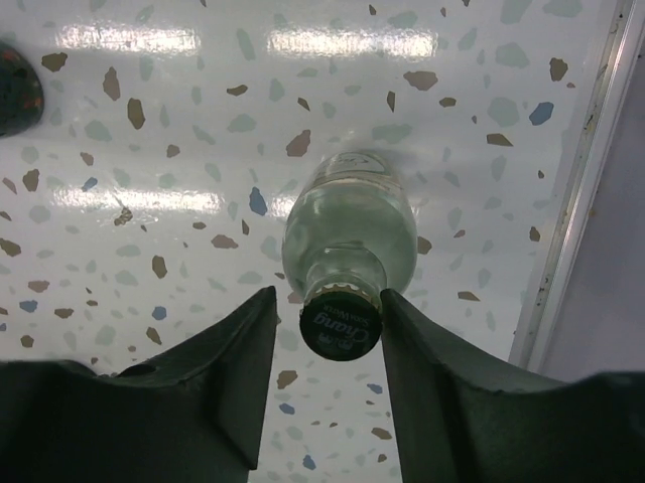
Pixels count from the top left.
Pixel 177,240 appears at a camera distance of 311 millimetres.
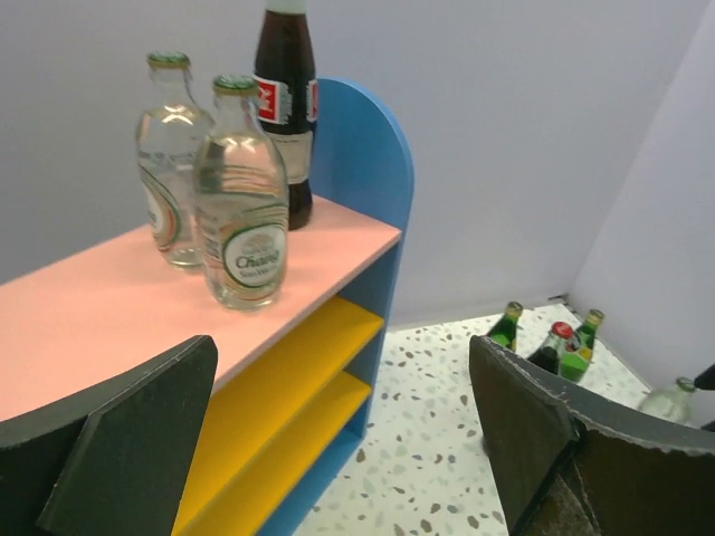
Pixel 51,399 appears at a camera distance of 266 millimetres.
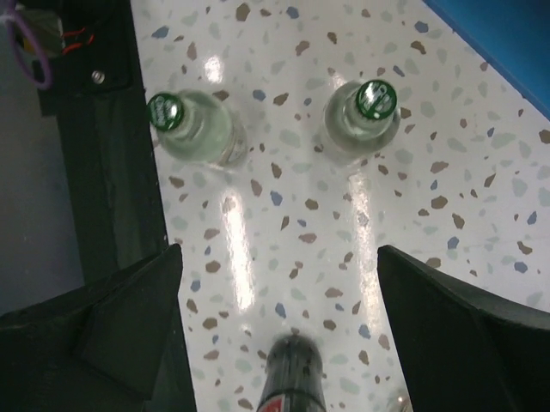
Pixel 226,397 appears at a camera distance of 419 millimetres.
